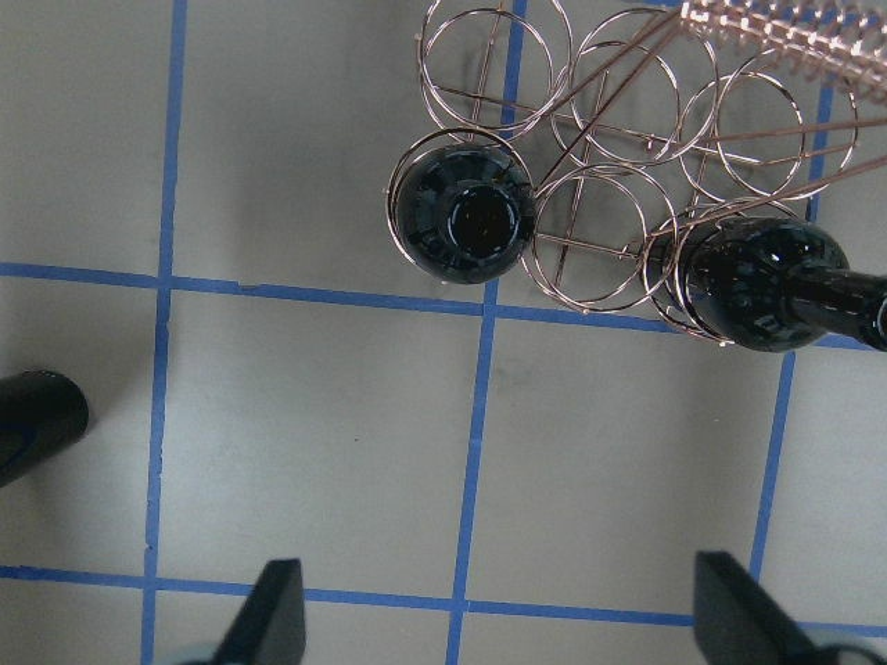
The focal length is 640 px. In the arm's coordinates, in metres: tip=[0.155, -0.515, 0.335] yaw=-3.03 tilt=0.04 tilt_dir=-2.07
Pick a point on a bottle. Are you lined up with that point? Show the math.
Bottle: pixel (466, 204)
Spot straight below the gripper: (453, 383)
Gap right in the image ≈ -0.002 m
Gap up in the image ≈ 0.100 m
Image right, in the arm's axes = (cos(yaw), sin(yaw)) = (cos(-3.03), sin(-3.03)) = (-0.994, -0.111)
Image up, in the arm's axes = (-sin(yaw), cos(yaw)) = (0.111, -0.994)
Move = gap right × image right + gap up × image up = -0.002 × (-0.994, -0.111) + 0.100 × (0.111, -0.994) = (0.013, -0.099) m
New position = tip + move = (0.155, -0.515) + (0.013, -0.099) = (0.168, -0.614) m
Distance to move = √(0.013² + (-0.099)²) = 0.100 m
Lined up (within 0.02 m)? 0.100 ≥ 0.02, so no
